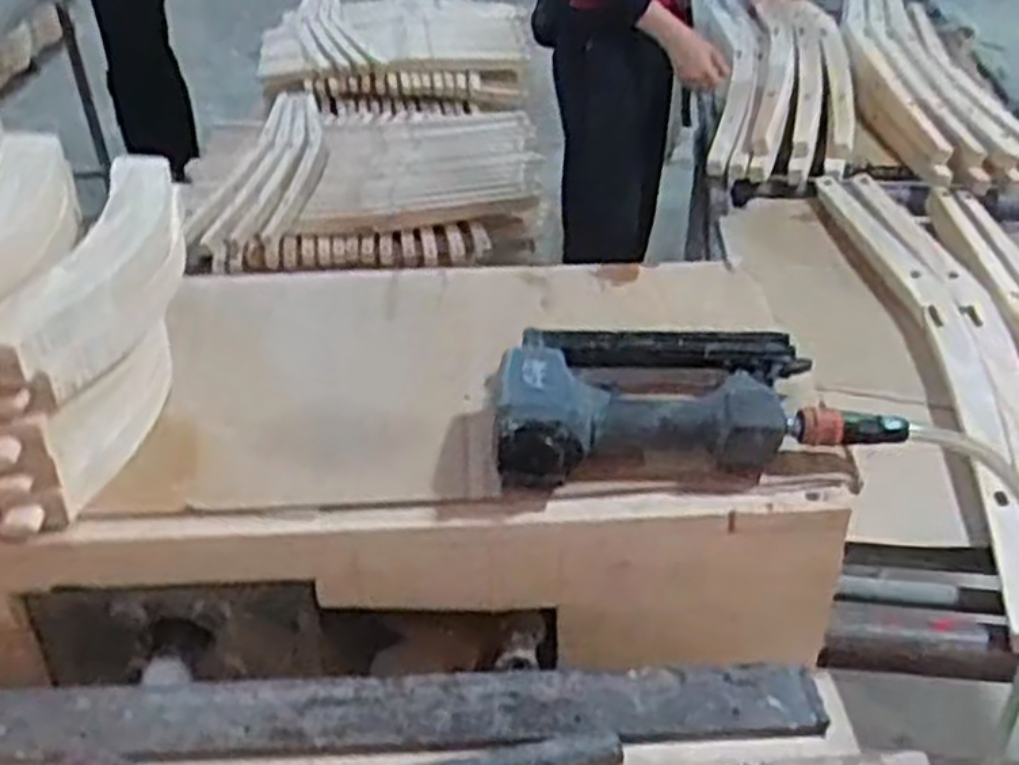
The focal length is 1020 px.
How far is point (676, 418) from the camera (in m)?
0.72
